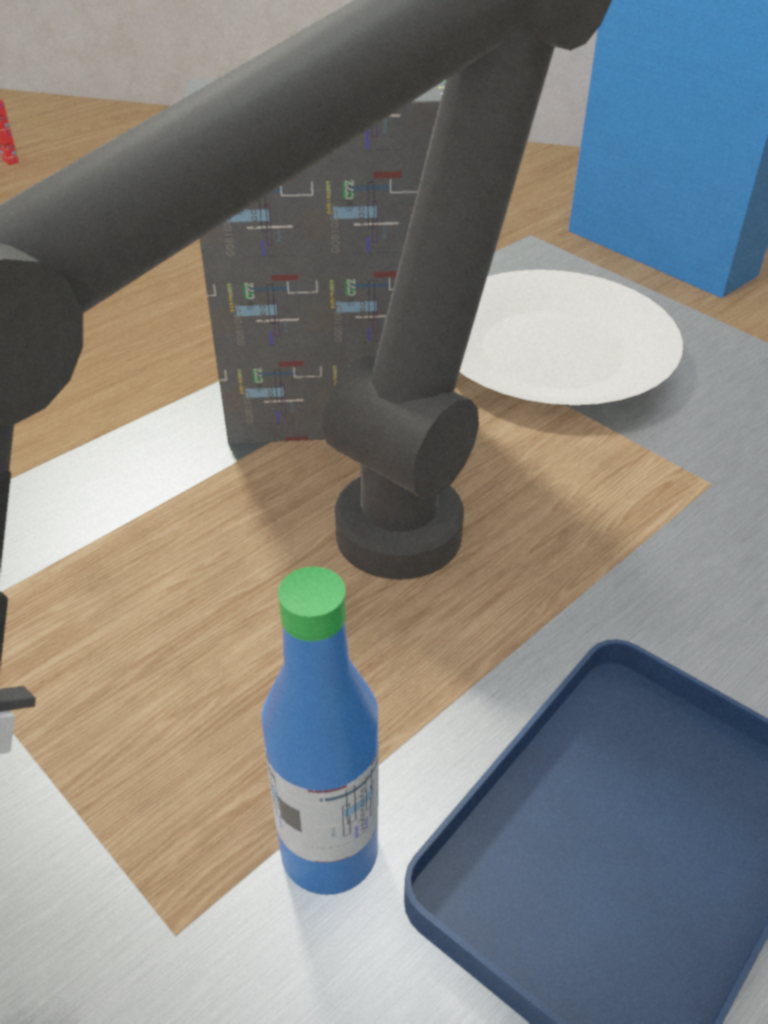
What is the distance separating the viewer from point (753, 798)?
0.602 metres

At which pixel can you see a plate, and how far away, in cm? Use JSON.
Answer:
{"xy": [569, 339], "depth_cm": 99.2}

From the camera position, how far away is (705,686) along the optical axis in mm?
638

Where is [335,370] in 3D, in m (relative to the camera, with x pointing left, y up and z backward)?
(0.042, 0.123, -0.821)

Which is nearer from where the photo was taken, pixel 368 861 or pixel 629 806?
pixel 368 861

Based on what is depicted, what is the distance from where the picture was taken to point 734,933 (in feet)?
1.768

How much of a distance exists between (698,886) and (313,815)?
0.239 meters

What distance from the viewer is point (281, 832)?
53.2 centimetres

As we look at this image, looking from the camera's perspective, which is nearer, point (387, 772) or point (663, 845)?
point (663, 845)

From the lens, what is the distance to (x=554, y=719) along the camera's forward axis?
0.645 meters

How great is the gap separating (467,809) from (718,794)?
163mm

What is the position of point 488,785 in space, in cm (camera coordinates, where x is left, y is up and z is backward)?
(-6.6, -17.2, -59.7)

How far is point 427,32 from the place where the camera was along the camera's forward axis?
1.671 feet

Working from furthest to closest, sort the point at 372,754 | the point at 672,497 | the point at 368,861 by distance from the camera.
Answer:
the point at 672,497 > the point at 368,861 > the point at 372,754

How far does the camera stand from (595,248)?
2.877 meters

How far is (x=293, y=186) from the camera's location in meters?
0.708

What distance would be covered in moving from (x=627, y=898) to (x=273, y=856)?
0.692 ft

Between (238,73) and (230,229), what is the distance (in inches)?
9.96
